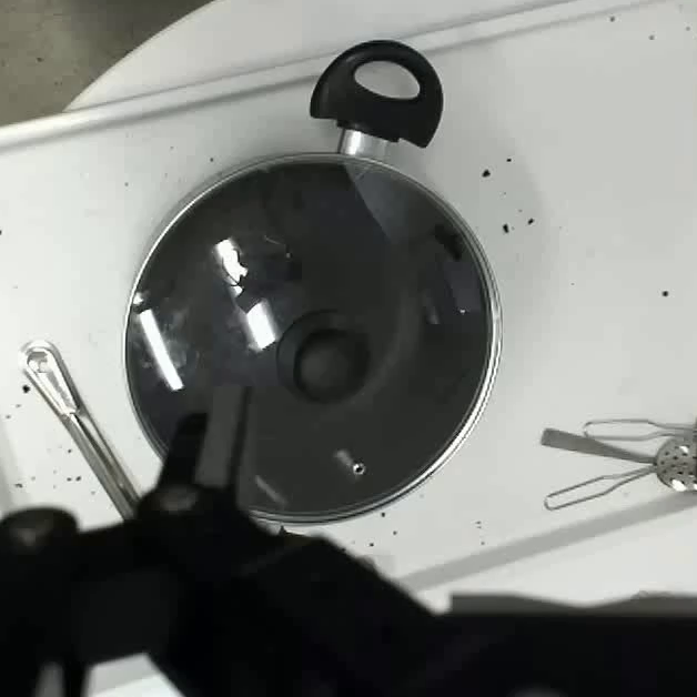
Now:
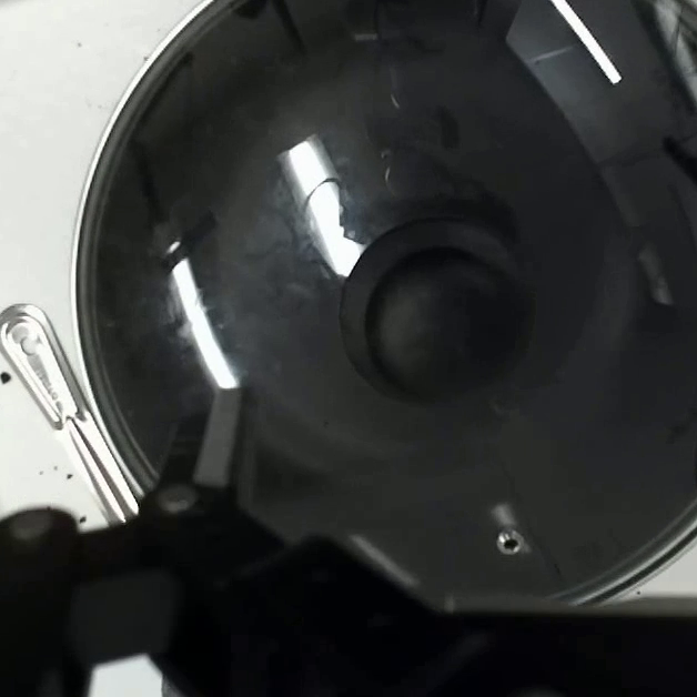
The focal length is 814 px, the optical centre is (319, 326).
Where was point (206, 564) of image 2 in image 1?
on the gripper
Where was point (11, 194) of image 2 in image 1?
[31, 268]
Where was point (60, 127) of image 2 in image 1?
[66, 225]
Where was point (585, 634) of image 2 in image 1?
on the gripper
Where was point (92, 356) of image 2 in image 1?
[131, 381]
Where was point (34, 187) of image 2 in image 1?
[48, 263]
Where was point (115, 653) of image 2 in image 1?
on the gripper
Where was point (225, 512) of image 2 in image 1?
on the gripper
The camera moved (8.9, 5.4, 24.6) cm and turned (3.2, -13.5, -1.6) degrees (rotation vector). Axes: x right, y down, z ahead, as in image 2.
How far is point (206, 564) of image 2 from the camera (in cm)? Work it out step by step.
In image 1: it moves with the camera, so can't triangulate
Depth ≈ 10.2 cm
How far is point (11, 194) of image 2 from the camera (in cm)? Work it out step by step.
In image 1: (31, 268)
Lens distortion: small
Without the rotation = (31, 268) rotated by (-3.2, 13.5, 1.6) degrees = (235, 311)
Parallax in x = 235 − 11 = 224 px
Pixels from centre = 235 − 319 = -84 px
Depth = (focal length × move right − pixels from centre × move ahead) / parallax = (814 × 8.9 − (-84) × 24.6) / 224 = (7244.6 − (-2066.4)) / 224 = 9311 / 224 = 41.6 cm
